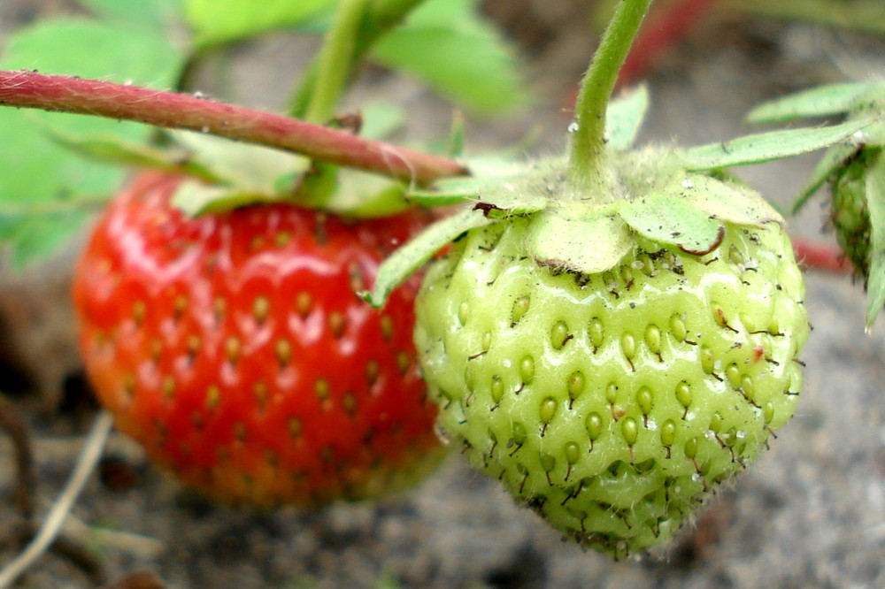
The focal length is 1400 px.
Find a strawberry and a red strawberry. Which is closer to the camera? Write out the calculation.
Strawberry: pixel (610, 336), depth ~ 8.3 cm
Red strawberry: pixel (255, 348), depth ~ 10.7 cm
Depths: 8.3 < 10.7
Answer: strawberry
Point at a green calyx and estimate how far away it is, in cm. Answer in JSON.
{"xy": [590, 211], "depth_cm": 8.6}
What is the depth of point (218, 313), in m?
0.109
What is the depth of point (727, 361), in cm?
8.4
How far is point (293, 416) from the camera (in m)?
0.108
